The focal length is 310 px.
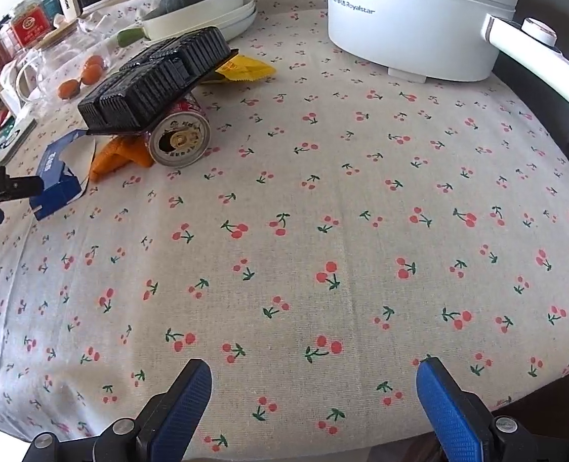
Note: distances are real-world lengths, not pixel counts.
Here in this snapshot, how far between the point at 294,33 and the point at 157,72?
28.5 centimetres

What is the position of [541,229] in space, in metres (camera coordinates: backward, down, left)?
(-0.175, -0.009, -0.189)

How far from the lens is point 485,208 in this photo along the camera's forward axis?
0.621ft

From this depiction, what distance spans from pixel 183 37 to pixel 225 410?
27.6cm

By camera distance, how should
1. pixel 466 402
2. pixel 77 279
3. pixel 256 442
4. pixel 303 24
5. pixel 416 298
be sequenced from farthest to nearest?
pixel 303 24, pixel 77 279, pixel 416 298, pixel 256 442, pixel 466 402

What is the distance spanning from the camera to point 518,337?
5.30 inches

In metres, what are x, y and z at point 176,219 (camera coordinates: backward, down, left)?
(-0.206, -0.010, 0.074)

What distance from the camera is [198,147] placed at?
22.9cm

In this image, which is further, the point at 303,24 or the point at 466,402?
the point at 303,24

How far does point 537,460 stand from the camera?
4.2 centimetres

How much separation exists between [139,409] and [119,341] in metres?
0.049

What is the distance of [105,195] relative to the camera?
0.809 ft

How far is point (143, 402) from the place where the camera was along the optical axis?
0.136 meters

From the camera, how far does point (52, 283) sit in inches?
8.04

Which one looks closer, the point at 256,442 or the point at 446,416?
the point at 446,416

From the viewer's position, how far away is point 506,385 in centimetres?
12.1

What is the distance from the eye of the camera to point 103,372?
154mm

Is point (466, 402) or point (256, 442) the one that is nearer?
point (466, 402)

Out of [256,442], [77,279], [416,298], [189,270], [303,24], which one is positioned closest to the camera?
[256,442]

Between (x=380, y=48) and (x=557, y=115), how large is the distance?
1.007ft

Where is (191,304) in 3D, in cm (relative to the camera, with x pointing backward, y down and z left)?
(-16.9, 4.0, 5.3)

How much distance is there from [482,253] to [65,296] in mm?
300

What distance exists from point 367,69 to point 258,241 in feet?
0.828
